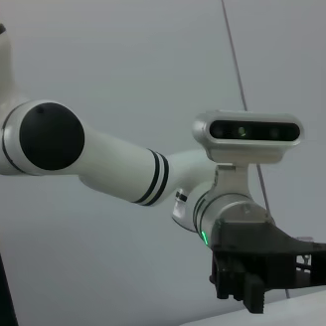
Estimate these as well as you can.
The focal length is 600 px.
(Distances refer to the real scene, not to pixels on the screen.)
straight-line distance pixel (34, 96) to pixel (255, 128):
44.4 centimetres
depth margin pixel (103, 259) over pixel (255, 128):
37.2 centimetres
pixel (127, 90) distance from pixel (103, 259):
25.5 centimetres
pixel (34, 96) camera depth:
88.7 centimetres
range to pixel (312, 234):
90.8 centimetres
